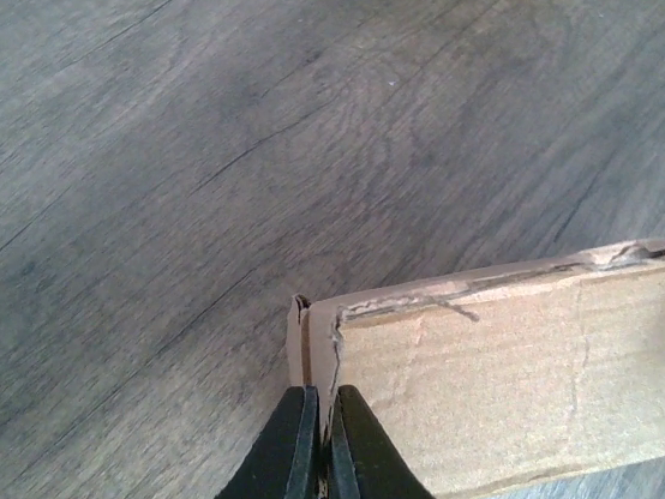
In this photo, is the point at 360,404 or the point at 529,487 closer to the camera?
the point at 360,404

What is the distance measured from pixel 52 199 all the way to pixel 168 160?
0.052 m

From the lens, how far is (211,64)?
0.765 feet

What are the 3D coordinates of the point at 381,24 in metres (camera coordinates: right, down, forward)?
(0.027, -0.127, 0.263)

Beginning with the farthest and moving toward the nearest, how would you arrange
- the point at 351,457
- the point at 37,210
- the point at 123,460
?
1. the point at 37,210
2. the point at 123,460
3. the point at 351,457

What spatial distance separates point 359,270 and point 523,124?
0.429 feet

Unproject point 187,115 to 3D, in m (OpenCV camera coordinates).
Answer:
(-0.069, -0.064, 0.222)

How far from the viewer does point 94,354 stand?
182 mm

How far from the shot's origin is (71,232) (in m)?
0.195

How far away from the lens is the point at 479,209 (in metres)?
0.238

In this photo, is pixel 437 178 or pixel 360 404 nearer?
pixel 360 404

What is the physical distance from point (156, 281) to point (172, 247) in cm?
1.6

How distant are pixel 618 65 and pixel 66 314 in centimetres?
33.3

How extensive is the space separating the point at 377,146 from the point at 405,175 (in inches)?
0.80

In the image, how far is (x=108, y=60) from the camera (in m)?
0.222

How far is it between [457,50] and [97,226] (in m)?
0.213

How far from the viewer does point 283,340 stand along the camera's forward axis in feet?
0.652

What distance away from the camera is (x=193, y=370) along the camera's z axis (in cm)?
18.8

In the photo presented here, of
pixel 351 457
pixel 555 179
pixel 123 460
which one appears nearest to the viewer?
pixel 351 457

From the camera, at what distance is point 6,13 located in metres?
0.219

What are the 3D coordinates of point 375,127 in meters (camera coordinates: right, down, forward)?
(0.022, -0.062, 0.241)

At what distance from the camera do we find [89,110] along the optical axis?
0.213 meters
